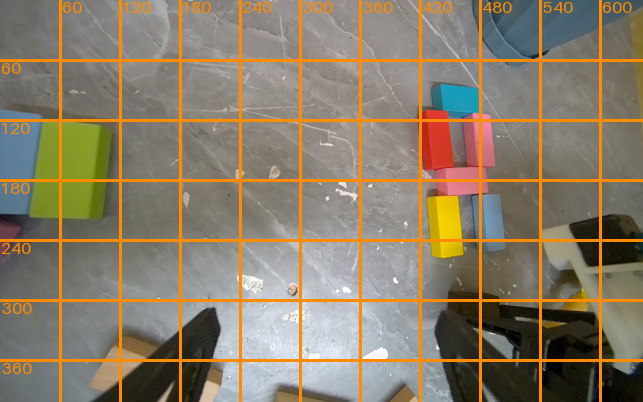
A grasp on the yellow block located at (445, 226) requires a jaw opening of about 3 centimetres.
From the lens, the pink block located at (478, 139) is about 27 centimetres away.
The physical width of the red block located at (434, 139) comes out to 3 centimetres.
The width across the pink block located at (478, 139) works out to 3 centimetres.
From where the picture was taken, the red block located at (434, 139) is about 25 centimetres away.
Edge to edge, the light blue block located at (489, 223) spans 3 centimetres.
